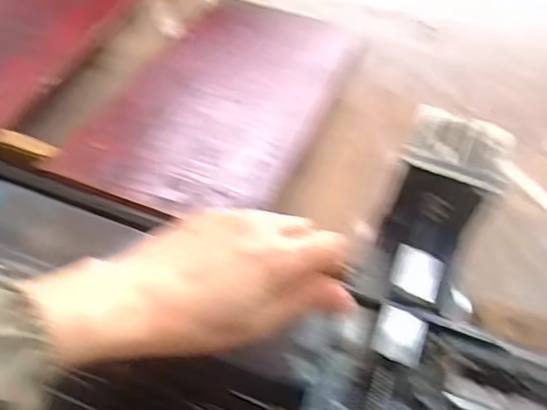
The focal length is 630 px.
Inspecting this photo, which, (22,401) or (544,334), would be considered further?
(544,334)

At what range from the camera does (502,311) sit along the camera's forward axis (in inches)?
20.93

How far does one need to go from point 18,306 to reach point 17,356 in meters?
0.022

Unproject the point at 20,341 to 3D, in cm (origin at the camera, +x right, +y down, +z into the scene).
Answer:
(-10.1, 5.5, 24.0)

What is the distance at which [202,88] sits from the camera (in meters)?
0.616

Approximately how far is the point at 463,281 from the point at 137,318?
34.9cm

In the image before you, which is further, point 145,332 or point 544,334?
point 544,334

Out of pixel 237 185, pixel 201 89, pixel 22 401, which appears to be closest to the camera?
pixel 22 401

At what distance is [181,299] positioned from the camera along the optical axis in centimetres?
29.4

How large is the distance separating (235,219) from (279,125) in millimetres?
246

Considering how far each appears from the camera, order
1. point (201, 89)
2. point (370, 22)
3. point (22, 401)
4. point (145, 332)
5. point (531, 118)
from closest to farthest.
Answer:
1. point (22, 401)
2. point (145, 332)
3. point (201, 89)
4. point (531, 118)
5. point (370, 22)

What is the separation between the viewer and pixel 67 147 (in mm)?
497

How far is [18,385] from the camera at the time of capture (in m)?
0.232

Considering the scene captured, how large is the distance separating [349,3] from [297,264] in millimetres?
537

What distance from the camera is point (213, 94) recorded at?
0.610 metres

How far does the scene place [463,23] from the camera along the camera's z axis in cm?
78.8

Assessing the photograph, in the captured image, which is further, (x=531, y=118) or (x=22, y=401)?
(x=531, y=118)

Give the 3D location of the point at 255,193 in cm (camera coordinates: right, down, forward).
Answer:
(-1.5, -0.8, 48.9)

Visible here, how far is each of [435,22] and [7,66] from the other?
48.9 centimetres

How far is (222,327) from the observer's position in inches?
11.91

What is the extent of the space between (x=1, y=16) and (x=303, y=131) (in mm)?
328

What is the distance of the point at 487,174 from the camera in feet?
1.278

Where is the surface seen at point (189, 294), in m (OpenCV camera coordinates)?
(-0.040, 0.042, 0.296)
